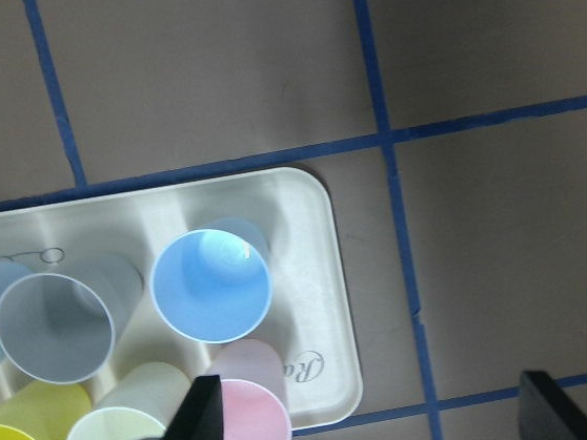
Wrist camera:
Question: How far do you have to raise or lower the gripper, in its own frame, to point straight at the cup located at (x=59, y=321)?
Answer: Down: 51 millimeters

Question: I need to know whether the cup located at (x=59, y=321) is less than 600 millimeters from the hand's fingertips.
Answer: Yes

